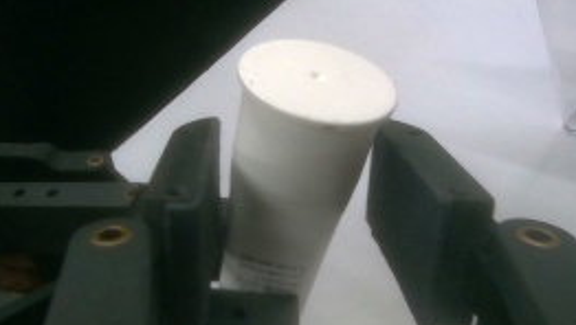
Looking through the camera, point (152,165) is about 0.407 m away.
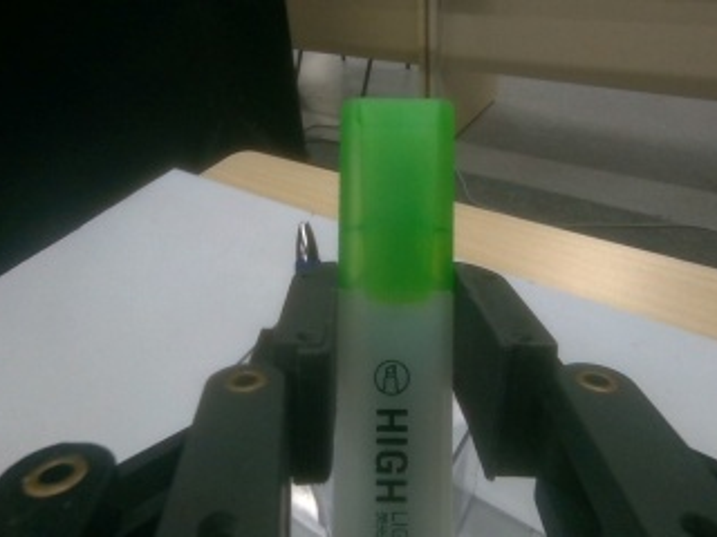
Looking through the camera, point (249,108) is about 1.280 m away.
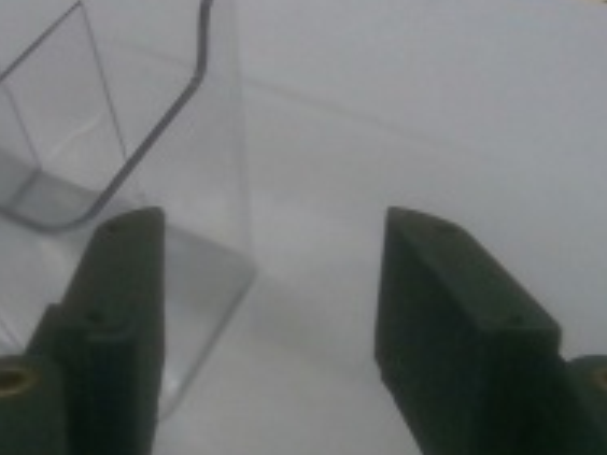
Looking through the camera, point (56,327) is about 0.073 m away.
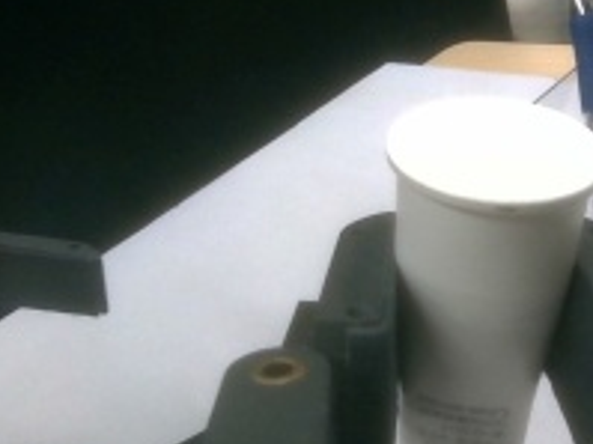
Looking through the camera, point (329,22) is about 1.137 m away.
